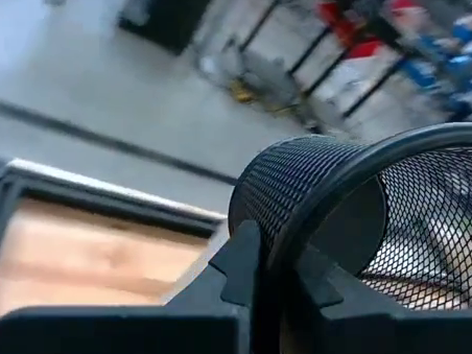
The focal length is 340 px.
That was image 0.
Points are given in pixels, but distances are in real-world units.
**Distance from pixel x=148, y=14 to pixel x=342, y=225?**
234.5 centimeters

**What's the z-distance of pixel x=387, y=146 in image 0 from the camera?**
7.7 centimeters

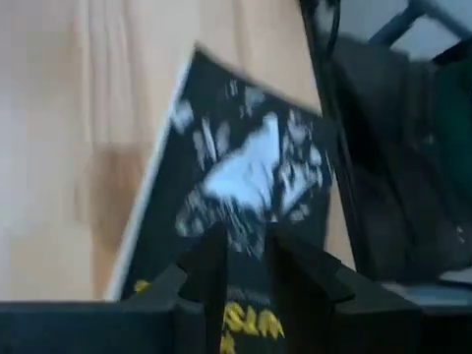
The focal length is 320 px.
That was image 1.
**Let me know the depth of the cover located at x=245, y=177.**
23.6 centimeters

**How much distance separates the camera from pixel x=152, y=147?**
22.0 centimeters

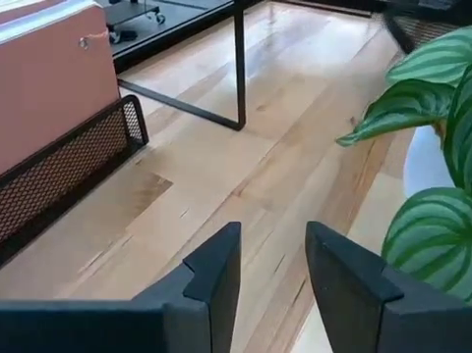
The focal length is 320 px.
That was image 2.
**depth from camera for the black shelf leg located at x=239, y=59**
28.2 centimeters

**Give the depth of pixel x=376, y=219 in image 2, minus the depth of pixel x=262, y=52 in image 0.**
-277.0 centimeters

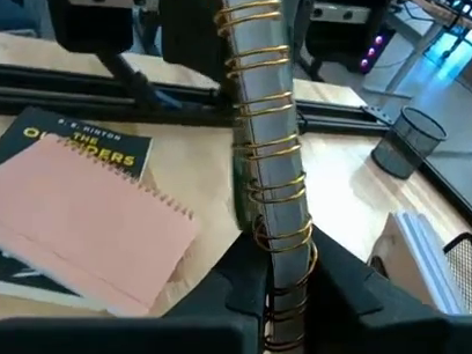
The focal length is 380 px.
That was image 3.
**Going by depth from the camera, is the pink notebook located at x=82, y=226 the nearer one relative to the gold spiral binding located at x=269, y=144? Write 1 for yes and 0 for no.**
0

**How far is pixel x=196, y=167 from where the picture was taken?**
47.6 centimeters

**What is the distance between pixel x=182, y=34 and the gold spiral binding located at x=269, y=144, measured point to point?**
14.2 centimeters

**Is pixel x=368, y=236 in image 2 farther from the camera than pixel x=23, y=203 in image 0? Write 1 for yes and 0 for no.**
0

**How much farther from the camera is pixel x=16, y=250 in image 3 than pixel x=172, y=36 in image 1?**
4.8 centimeters

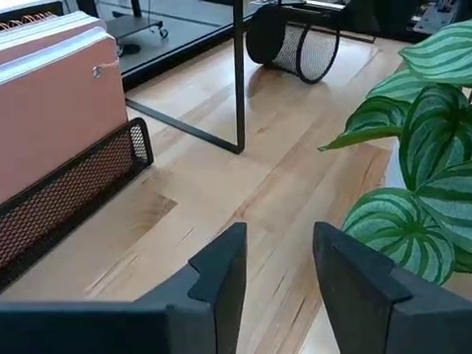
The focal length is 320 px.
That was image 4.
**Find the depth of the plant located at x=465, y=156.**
16.3 centimeters

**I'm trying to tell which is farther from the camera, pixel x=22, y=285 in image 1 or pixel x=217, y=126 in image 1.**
pixel x=217, y=126 in image 1

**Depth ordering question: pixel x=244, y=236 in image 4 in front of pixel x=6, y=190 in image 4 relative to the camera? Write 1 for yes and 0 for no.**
1

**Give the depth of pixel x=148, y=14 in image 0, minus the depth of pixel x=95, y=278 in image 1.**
197.1 centimeters

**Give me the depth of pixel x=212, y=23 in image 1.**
26.3 centimeters

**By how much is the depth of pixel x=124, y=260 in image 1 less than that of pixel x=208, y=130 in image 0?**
190.2 centimeters

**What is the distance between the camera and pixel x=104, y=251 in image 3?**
32.1 centimeters

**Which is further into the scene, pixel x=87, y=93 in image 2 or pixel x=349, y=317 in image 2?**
pixel x=87, y=93 in image 2

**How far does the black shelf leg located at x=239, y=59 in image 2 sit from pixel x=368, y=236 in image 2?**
18.3 centimeters

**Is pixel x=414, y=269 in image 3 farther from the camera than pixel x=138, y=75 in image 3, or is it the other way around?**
pixel x=138, y=75 in image 3

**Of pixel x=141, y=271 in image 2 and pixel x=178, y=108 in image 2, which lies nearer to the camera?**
pixel x=141, y=271 in image 2

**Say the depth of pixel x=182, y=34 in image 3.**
19.8 centimeters

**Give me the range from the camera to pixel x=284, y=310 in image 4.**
20.4 centimeters

